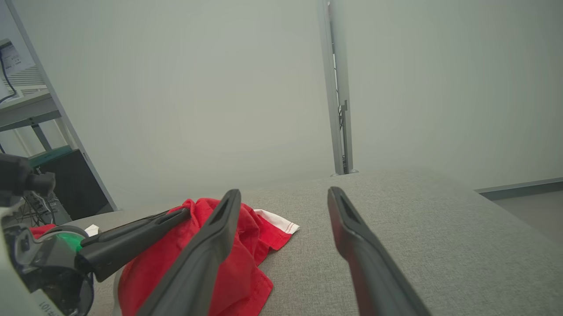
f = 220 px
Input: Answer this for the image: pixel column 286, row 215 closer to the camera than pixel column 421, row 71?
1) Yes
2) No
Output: 1)
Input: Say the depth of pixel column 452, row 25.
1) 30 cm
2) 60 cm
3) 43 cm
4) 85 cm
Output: 2)
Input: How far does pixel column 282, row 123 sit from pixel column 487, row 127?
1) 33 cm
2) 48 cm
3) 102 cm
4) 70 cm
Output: 4)
